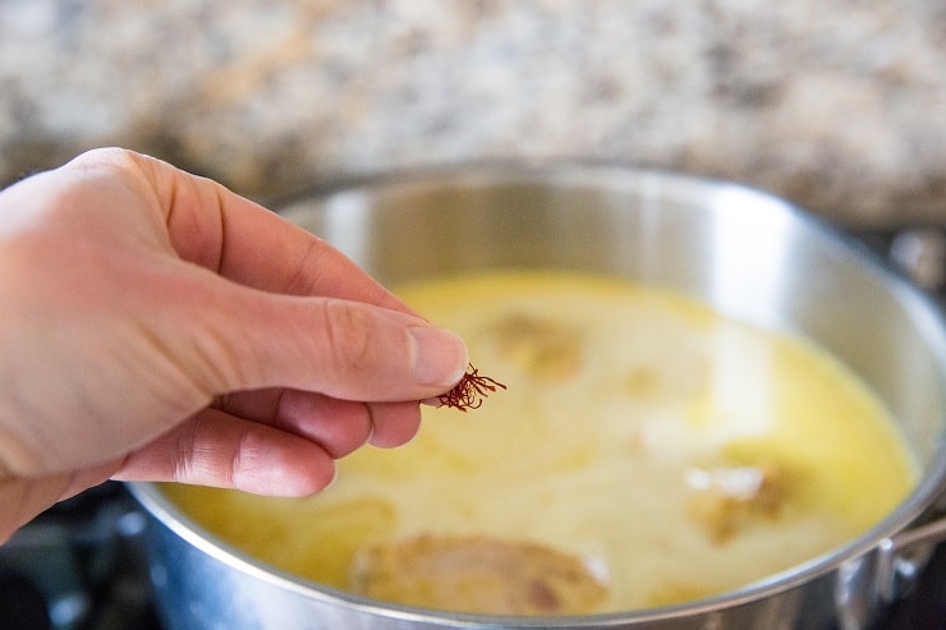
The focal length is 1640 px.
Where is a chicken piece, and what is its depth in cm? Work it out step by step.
Position in the image: (477, 575)
Edge pixels: (354, 568), (605, 588)
Span in pixels = sqrt((605 - 354)^2 + (588 - 568)^2) = 252 px
Real span: about 9.0 cm
Depth = focal length * real span / span in pixels = 1640 * 9.0 / 252 = 58.6 cm
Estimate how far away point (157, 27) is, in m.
0.737
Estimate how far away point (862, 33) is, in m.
0.738
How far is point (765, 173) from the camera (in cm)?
79.0
